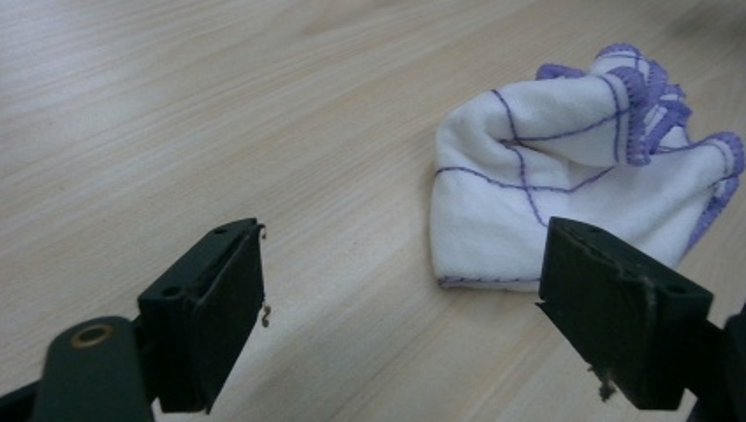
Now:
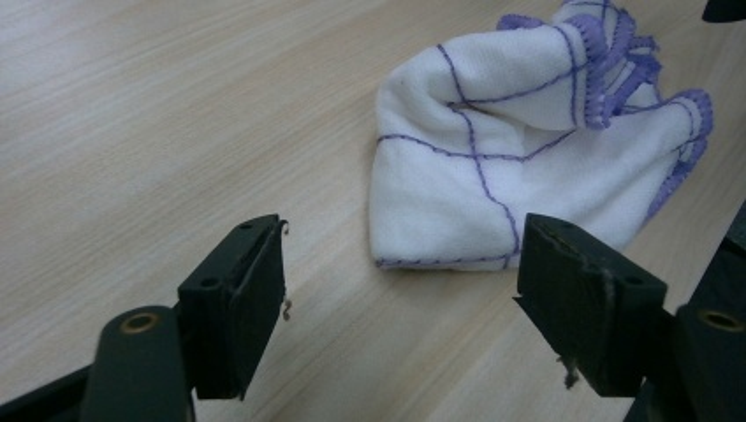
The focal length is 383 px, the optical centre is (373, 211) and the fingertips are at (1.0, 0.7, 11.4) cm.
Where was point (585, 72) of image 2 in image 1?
[627, 116]
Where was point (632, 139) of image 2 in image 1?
[670, 175]
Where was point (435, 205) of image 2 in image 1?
[494, 230]
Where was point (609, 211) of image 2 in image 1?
[653, 240]
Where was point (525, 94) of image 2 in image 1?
[573, 133]
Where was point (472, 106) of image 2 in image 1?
[522, 143]
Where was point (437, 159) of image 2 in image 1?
[492, 189]
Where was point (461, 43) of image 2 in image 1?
[516, 89]
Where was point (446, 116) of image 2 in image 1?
[500, 152]
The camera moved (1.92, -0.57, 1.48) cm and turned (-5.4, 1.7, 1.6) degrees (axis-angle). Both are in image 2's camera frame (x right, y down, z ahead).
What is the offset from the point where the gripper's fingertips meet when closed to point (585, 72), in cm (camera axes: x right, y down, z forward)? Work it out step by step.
In image 1: (627, 116)
Lens distortion: small
Corrected for the turn = (627, 116) rotated by (5.4, -1.7, -1.6) degrees = (615, 72)
Disparity in x = 615 - 585 = 30 px
Pixels from centre = 615 - 373 = 242 px
Depth = (focal length * move right - pixels from centre * move ahead) / disparity = (383 * 1.92 - 242 * 1.48) / 30 = (735.36 - 358.16) / 30 = 377.2 / 30 = 12.6 cm
Right of the camera = (x - centre x) * depth / focal length = (585 - 373) * 12.6 / 383 = 7.0 cm
Down from the camera = (y - centre y) * depth / focal length = (72 - 211) * 12.6 / 383 = -4.6 cm
Offset = (right, down, depth) - fingertips = (7.0, -4.6, 12.6) - (1.0, 0.7, 11.4) = (6.0, -5.3, 1.2) cm
Between the fingers? no
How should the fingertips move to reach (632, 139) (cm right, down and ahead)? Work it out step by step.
In image 1: (670, 175)
Lens distortion: small
Corrected for the turn = (670, 175) rotated by (5.4, -1.7, -1.6) degrees = (655, 131)
Disparity in x = 655 - 632 = 23 px
Pixels from centre = 655 - 373 = 282 px
Depth = (focal length * move right - pixels from centre * move ahead) / disparity = (383 * 1.92 - 282 * 1.48) / 23 = (735.36 - 417.36) / 23 = 318 / 23 = 13.8 cm
Right of the camera = (x - centre x) * depth / focal length = (632 - 373) * 13.8 / 383 = 9.3 cm
Down from the camera = (y - centre y) * depth / focal length = (139 - 211) * 13.8 / 383 = -2.6 cm
Offset = (right, down, depth) - fingertips = (9.3, -2.6, 13.8) - (1.0, 0.7, 11.4) = (8.3, -3.3, 2.4) cm
Between the fingers? no
